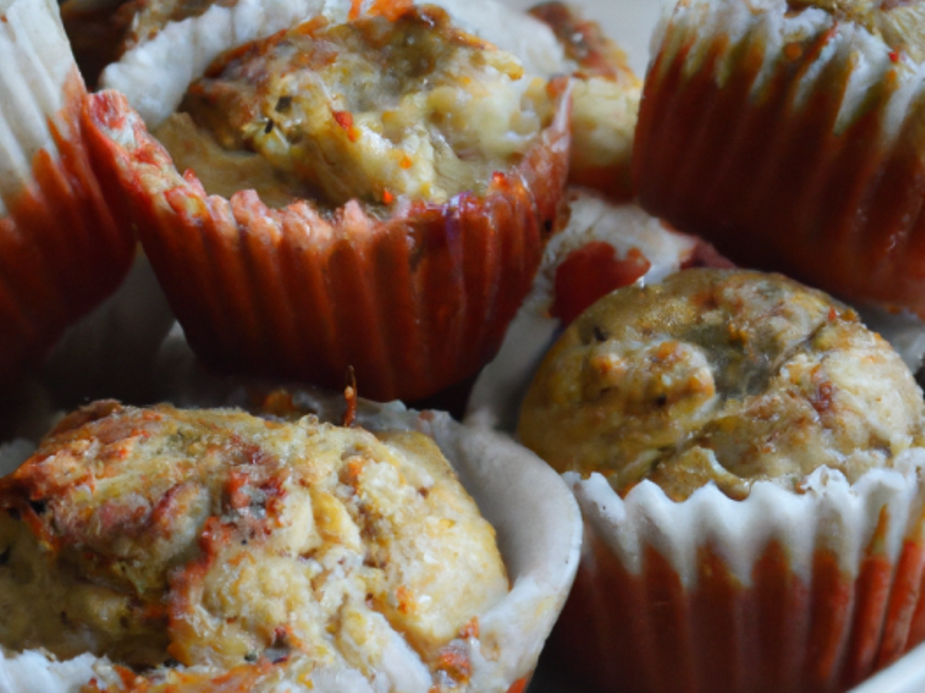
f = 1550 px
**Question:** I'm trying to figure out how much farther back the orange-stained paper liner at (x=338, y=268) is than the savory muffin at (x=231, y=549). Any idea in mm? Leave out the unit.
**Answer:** 31

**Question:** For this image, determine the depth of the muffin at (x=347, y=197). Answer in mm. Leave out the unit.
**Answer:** 196

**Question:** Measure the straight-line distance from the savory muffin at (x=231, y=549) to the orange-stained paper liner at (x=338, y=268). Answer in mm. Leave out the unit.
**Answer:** 45

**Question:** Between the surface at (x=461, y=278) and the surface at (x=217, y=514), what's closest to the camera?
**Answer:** surface at (x=217, y=514)

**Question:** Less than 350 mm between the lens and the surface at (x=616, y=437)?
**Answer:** Yes

